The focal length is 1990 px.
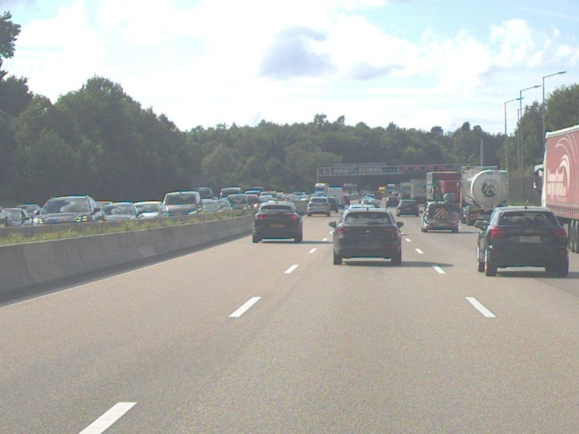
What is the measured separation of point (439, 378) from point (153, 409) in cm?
348

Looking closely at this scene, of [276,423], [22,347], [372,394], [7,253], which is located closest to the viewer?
[276,423]

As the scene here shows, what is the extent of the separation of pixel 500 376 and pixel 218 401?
328 centimetres

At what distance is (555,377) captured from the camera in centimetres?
1733

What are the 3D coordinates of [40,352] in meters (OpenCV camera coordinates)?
(-2.54, 1.38, 20.47)

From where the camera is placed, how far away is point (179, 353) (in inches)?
804

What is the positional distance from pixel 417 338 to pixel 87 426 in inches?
372

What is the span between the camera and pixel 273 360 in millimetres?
19507

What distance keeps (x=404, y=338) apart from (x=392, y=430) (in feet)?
30.4

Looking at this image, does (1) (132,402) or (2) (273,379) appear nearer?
(1) (132,402)

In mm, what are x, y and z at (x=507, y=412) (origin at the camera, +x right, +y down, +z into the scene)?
(1619, 1438, 14685)

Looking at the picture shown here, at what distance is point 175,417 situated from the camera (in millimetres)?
14286

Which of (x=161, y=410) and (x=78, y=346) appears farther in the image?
(x=78, y=346)

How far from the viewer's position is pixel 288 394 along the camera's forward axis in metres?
16.1

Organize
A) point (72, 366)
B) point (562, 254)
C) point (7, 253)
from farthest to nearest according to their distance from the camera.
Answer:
point (562, 254) > point (7, 253) > point (72, 366)

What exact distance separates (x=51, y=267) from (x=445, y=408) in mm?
22979

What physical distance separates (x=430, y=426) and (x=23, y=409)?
3112 millimetres

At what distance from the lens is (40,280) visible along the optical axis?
35240 millimetres

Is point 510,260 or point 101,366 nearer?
point 101,366

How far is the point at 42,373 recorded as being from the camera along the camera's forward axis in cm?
1792

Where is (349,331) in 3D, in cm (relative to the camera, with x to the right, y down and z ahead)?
(72, 136, 2387)

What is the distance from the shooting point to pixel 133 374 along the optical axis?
1786 cm

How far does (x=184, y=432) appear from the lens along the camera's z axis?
43.8 ft
